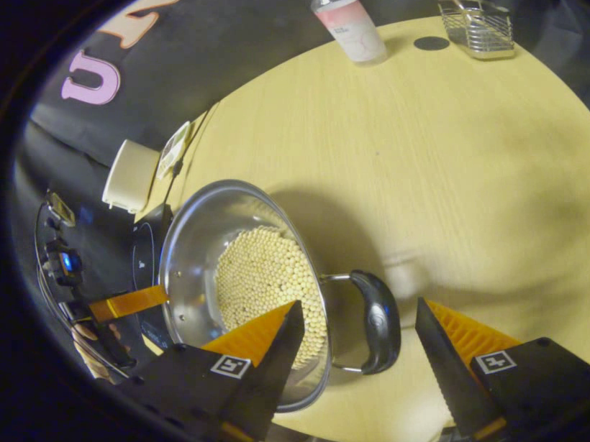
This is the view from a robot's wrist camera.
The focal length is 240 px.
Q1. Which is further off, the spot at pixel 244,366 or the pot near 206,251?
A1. The pot near 206,251.

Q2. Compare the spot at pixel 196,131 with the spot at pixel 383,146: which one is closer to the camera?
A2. The spot at pixel 383,146.

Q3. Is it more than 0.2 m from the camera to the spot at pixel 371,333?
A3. No.

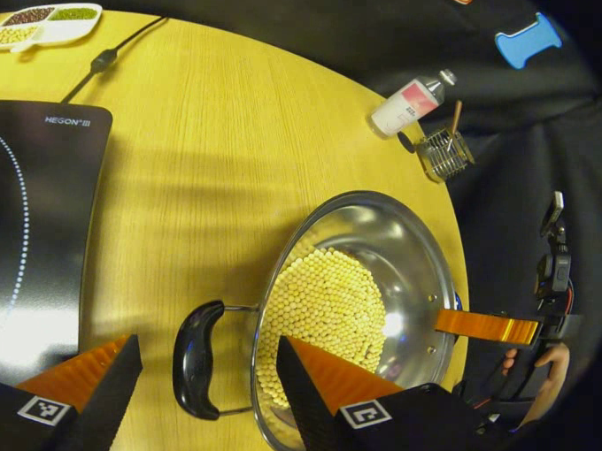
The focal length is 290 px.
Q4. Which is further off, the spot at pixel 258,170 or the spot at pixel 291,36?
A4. The spot at pixel 291,36.

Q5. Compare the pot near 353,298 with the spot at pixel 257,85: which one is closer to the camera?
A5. The pot near 353,298.

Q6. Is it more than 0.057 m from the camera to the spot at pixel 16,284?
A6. Yes.

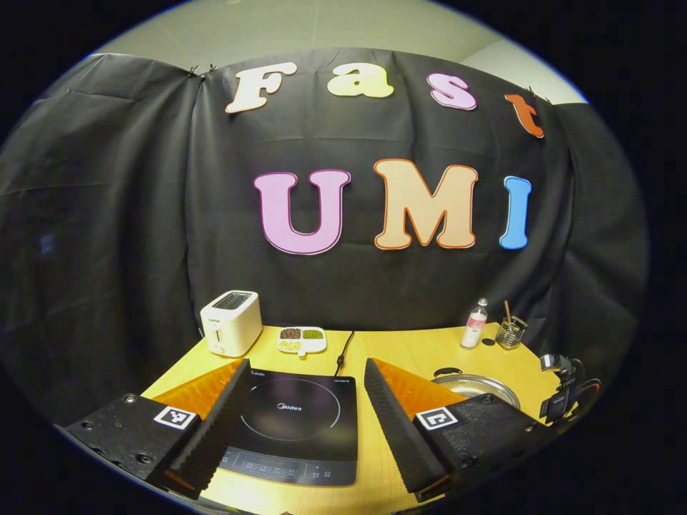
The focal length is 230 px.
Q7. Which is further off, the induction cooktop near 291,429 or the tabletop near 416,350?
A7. The tabletop.

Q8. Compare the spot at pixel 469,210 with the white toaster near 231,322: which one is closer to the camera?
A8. The white toaster near 231,322.

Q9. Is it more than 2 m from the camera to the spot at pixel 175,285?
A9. No.

